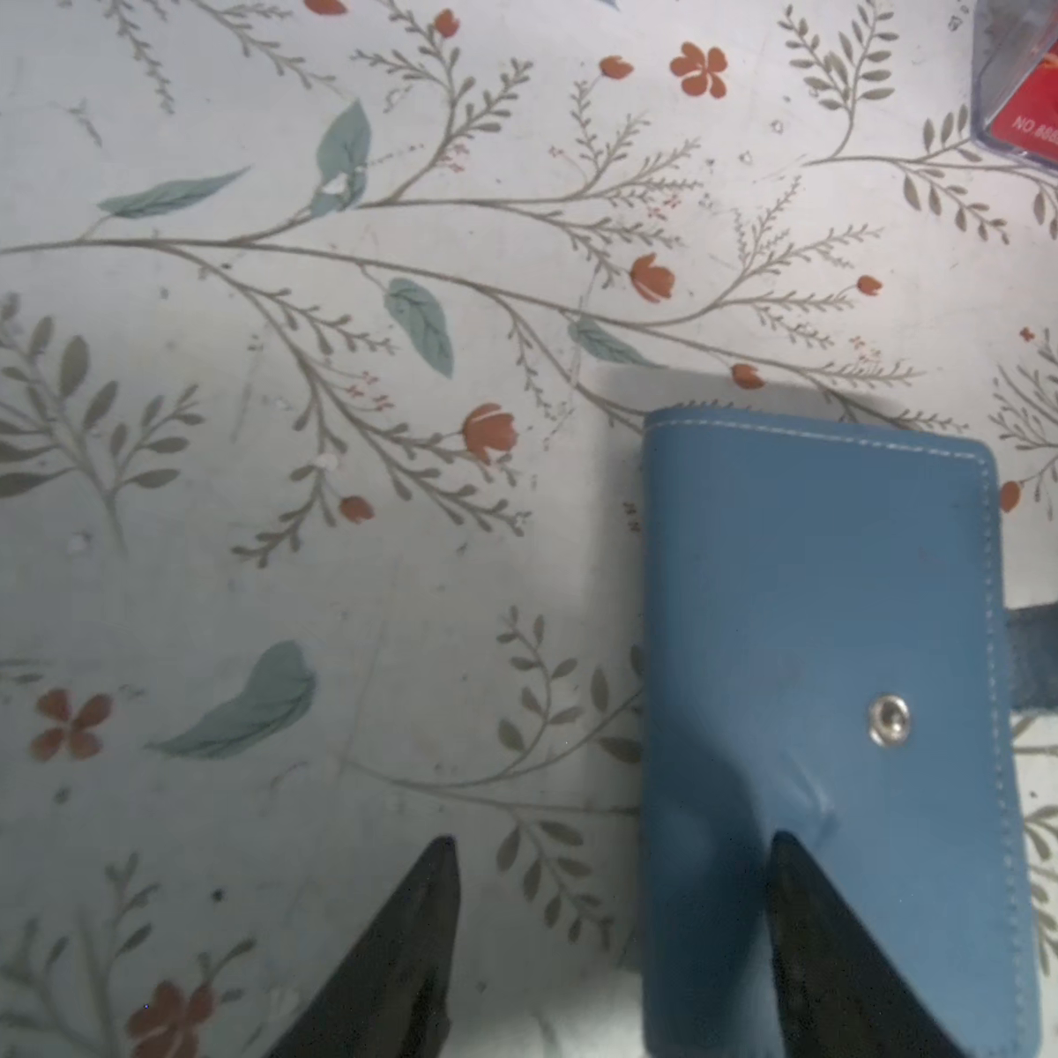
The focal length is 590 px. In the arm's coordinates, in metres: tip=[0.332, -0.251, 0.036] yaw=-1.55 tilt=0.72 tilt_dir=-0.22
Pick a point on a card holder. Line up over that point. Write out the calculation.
Card holder: at (816, 596)
Where the gripper would land: (580, 837)
Gap right in the picture ≈ 0.041 m
Gap up in the picture ≈ 0.042 m
Picture right, in the arm's axes = (cos(yaw), sin(yaw)) = (cos(-1.55), sin(-1.55)) = (0.021, -1.000)
Picture up, in the arm's axes = (-sin(yaw), cos(yaw)) = (1.000, 0.021)
Move = gap right × picture right + gap up × picture up = 0.041 × (0.021, -1.000) + 0.042 × (1.000, 0.021) = (0.043, -0.040) m
Target = tip + move = (0.332, -0.251) + (0.043, -0.040) = (0.375, -0.291) m
Distance to move = √(0.043² + (-0.040)²) = 0.059 m
Lined up to begin with (within 0.02 m)? 0.059 ≥ 0.02, so no
